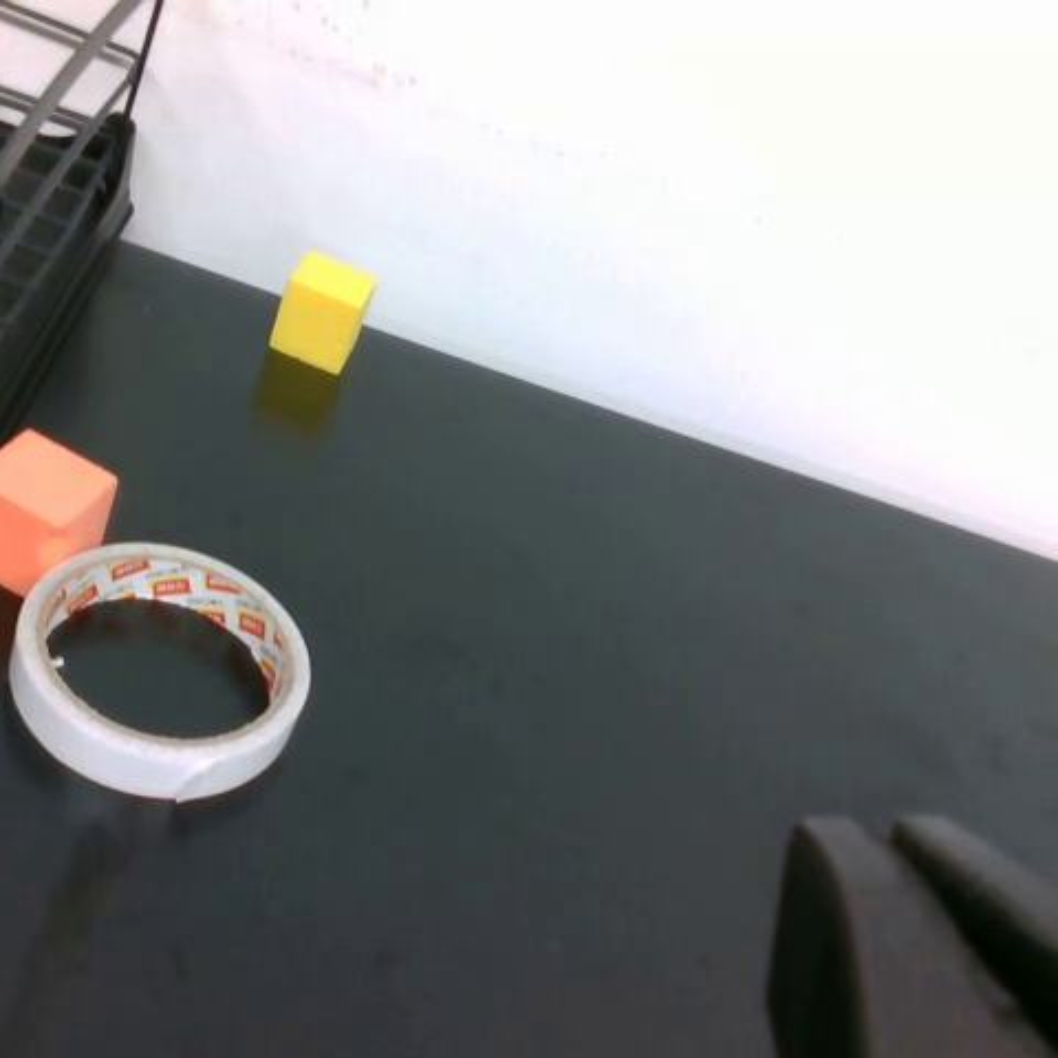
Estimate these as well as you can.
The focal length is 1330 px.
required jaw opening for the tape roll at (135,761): 9 centimeters
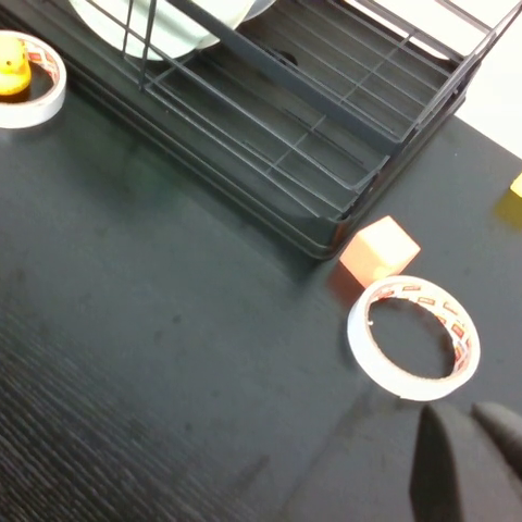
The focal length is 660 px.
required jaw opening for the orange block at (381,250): 5 centimeters
